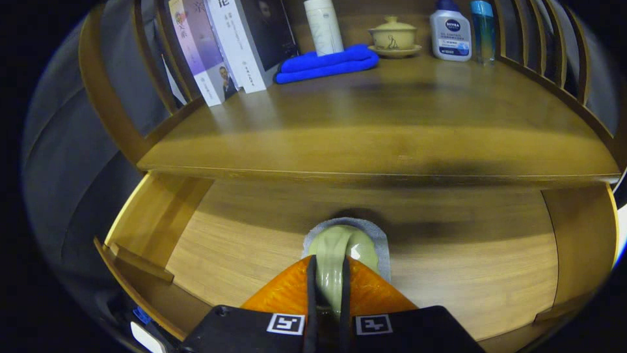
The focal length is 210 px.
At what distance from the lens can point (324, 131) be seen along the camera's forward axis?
0.145 metres

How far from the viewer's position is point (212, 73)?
23.9cm

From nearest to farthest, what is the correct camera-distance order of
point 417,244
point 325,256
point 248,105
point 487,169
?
point 487,169, point 325,256, point 417,244, point 248,105

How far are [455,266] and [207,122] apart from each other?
0.317m

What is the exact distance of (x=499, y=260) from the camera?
12.8 centimetres

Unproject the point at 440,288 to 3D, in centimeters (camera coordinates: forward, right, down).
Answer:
(13.4, 10.5, 11.1)

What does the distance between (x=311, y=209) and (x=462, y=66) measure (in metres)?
0.308

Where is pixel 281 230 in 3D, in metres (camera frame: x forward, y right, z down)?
(0.226, -0.035, 0.068)

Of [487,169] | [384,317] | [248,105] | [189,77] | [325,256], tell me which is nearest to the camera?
[384,317]

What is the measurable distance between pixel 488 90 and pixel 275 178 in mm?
224

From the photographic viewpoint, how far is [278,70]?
27.2 centimetres

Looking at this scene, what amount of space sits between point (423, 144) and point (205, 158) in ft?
0.534

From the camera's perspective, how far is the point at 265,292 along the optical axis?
9.0 cm

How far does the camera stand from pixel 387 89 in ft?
0.580

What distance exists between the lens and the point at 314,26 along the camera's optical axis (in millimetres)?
234

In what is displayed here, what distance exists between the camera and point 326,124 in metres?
0.151

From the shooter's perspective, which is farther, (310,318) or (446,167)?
(446,167)

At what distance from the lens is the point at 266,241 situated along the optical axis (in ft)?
0.724

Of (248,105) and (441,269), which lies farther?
(248,105)

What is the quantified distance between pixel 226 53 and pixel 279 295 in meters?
0.303

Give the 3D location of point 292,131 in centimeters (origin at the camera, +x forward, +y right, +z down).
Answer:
(15.5, -1.6, -3.8)

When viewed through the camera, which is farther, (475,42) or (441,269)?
(475,42)

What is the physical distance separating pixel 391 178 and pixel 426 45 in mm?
362
